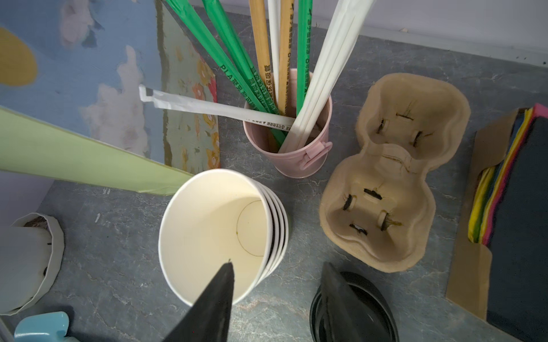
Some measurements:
Quick one: the pulp cup carrier at (385, 177) or pixel (263, 191), which is farther out from the camera? The pulp cup carrier at (385, 177)
Can you tell how far pixel (182, 276) is from the camera? Answer in inches. ~5.9 in
Tell me the distance between the pulp cup carrier at (385, 177) and pixel (92, 79). Answer in inches. ~11.4 in
How far away from the viewer does pixel (459, 193) sit? Answer in inches. ~9.6 in
